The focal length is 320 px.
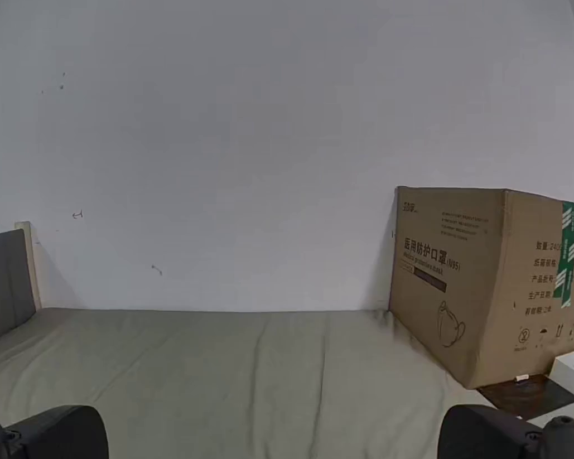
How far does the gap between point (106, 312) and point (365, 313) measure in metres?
1.03

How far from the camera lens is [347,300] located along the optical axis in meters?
1.22

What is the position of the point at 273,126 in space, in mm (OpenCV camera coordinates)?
(-47, -374, 1113)

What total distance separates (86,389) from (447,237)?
104.1 centimetres

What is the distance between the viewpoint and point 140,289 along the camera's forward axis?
1.14 metres

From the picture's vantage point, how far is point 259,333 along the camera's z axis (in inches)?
38.63

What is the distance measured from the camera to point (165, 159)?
3.596ft

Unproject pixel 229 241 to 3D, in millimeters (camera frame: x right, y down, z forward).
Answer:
(-211, 44, 1152)

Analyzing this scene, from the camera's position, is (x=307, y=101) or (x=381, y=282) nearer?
(x=307, y=101)

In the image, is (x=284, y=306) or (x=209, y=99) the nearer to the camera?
(x=209, y=99)

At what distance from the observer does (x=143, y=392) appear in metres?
0.61

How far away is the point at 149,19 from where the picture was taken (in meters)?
1.01

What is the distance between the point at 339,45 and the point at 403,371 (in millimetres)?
1129

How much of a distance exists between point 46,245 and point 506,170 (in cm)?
199.6

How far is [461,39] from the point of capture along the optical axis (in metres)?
1.09

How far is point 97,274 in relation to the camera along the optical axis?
1.12 m

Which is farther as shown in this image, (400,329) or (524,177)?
(524,177)

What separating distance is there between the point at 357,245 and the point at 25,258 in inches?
53.33

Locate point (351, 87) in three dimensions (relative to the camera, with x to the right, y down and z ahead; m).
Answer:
(0.242, -0.536, 1.109)

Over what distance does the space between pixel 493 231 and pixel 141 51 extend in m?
1.30

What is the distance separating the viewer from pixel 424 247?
0.98 m
